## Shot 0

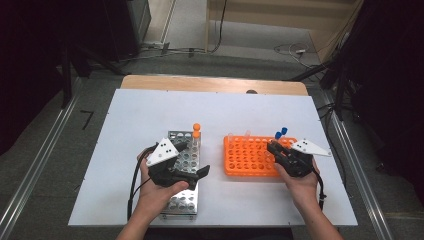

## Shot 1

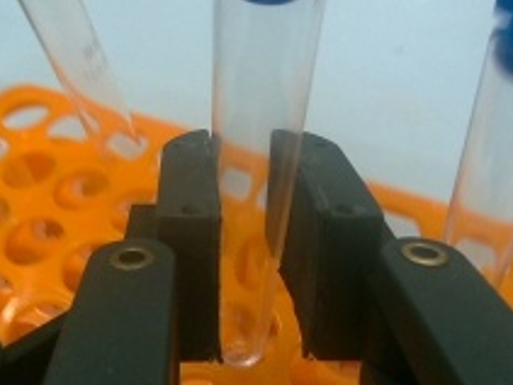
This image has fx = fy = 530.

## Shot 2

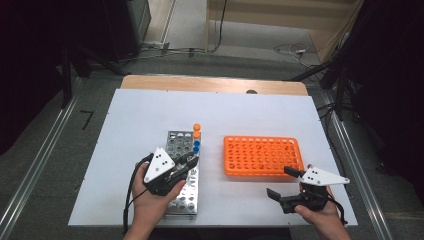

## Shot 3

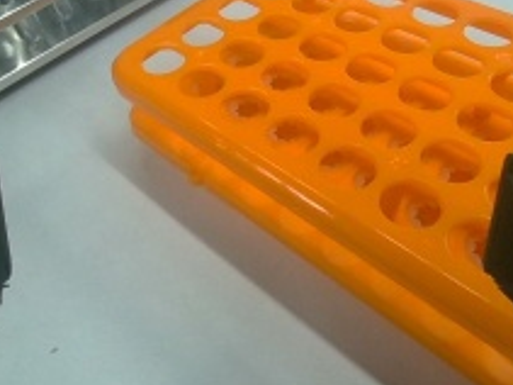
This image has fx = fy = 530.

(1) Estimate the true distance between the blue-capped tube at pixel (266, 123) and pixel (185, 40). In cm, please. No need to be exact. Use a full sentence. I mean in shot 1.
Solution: The Euclidean distance from the blue-capped tube at pixel (266, 123) to pixel (185, 40) measures 26 cm.
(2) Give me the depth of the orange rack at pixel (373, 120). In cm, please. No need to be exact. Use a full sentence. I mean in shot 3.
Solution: The distance from the camera to the orange rack at pixel (373, 120) is 19 cm.
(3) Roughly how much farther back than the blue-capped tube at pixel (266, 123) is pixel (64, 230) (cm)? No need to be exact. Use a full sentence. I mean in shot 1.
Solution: Taking the blue-capped tube at pixel (266, 123) as the reference, pixel (64, 230) is farther away by 8 cm.
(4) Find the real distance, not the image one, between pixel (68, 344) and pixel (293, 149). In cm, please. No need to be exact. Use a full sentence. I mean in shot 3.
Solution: Pixel (68, 344) and pixel (293, 149) are 11 cm apart.
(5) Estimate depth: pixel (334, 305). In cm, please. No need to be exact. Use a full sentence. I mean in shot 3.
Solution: Along the camera's viewing axis, pixel (334, 305) is 19 cm out.
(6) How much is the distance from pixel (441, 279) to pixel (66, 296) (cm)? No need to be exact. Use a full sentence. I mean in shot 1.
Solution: The segment joining pixel (441, 279) and pixel (66, 296) has a length of 10 cm.
